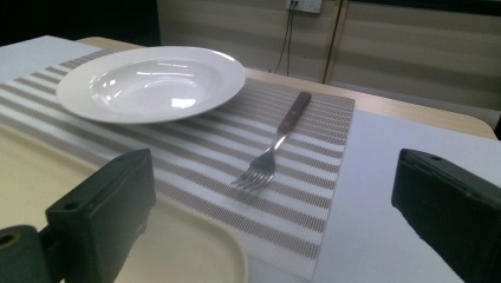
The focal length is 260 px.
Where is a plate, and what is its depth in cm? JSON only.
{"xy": [150, 83], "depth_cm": 35.1}
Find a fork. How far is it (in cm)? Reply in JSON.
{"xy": [272, 146], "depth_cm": 26.0}
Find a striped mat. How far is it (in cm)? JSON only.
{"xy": [307, 195], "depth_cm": 21.2}
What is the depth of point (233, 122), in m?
0.295
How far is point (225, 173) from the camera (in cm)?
22.8
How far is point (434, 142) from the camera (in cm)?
27.7
